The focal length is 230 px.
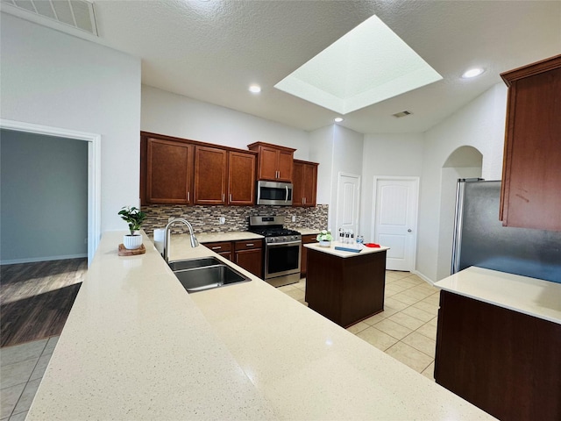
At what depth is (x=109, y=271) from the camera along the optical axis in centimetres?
125

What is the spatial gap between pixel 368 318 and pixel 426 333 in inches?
24.7

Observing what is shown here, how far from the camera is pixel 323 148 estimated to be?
4.89 m

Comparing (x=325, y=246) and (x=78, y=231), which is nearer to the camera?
(x=325, y=246)

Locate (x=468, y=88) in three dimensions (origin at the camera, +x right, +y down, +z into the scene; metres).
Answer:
(2.42, -1.58, 3.01)

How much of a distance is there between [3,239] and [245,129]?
5.33 m

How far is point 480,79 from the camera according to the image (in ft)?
9.20

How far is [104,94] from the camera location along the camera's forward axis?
241 centimetres

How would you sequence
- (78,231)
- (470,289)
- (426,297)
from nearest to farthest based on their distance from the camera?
(470,289), (426,297), (78,231)

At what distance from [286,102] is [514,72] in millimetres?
2709

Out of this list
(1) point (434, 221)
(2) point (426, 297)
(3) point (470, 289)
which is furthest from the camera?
(1) point (434, 221)

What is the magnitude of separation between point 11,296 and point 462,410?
5.01 meters

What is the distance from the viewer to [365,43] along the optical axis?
3.27m

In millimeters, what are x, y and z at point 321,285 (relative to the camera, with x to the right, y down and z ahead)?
(514, 945, 2947)

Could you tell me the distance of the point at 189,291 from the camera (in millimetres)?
1470

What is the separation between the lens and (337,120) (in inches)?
174

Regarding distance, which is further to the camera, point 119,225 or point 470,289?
point 119,225

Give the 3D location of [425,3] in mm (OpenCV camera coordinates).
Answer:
(1100, -1571, 1771)

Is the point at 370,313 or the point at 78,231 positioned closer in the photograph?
the point at 370,313

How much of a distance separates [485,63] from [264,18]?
7.75 ft

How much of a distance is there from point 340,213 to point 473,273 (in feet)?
9.51

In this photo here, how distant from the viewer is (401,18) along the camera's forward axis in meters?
1.94

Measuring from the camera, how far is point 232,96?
11.5 feet
